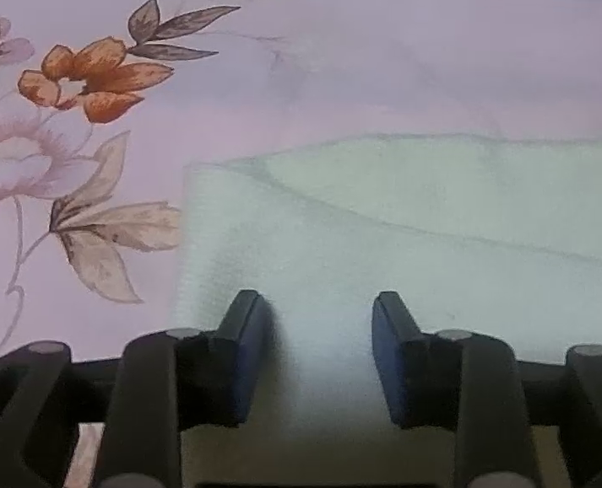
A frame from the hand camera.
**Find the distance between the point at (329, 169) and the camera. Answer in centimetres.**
~19.4 centimetres

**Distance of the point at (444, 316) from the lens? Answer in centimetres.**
~15.6 centimetres

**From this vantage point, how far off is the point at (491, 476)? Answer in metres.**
~0.067 metres

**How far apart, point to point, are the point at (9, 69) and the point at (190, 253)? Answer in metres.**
~0.123 metres

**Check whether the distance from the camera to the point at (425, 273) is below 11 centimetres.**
Nope

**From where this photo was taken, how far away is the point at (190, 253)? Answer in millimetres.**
~171 millimetres

